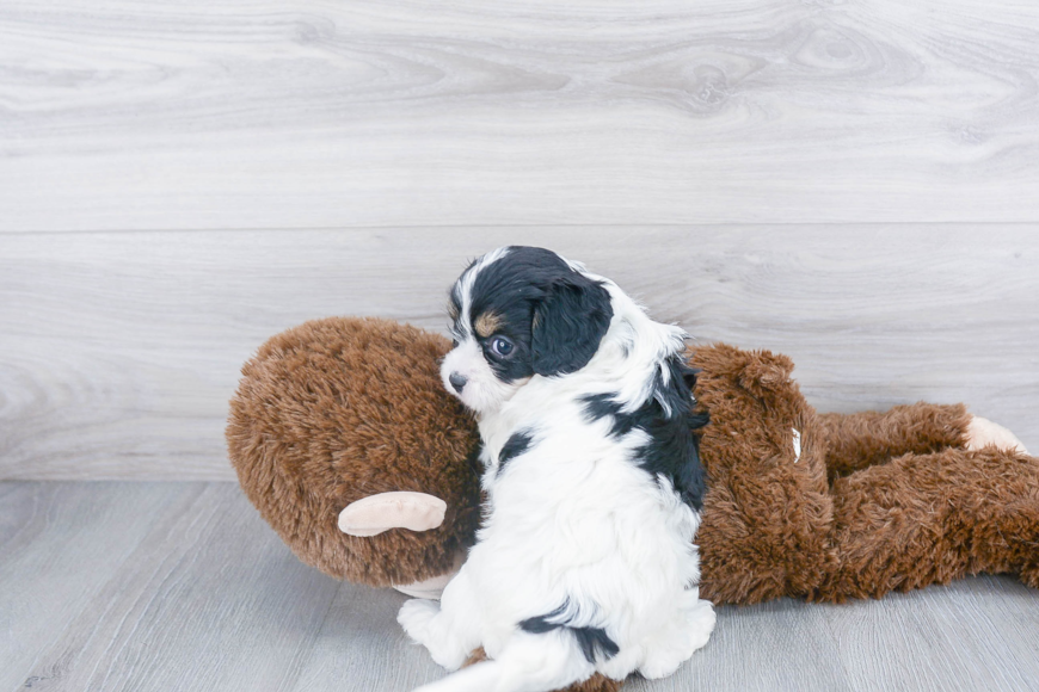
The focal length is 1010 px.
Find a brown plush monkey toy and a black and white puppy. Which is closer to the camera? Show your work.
Brown plush monkey toy: pixel (750, 448), depth ≈ 65.0 cm
Black and white puppy: pixel (567, 487), depth ≈ 54.8 cm
Compare the depths: 54.8 < 65.0
Answer: black and white puppy
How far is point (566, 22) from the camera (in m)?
0.679
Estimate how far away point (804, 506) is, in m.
0.641
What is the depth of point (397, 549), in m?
0.601
